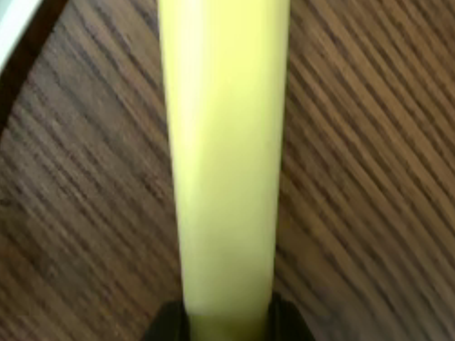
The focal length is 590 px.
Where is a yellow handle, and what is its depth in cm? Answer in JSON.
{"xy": [218, 19], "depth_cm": 8.6}
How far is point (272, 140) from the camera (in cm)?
9.1
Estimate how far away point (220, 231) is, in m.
0.09
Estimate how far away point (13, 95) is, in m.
0.09
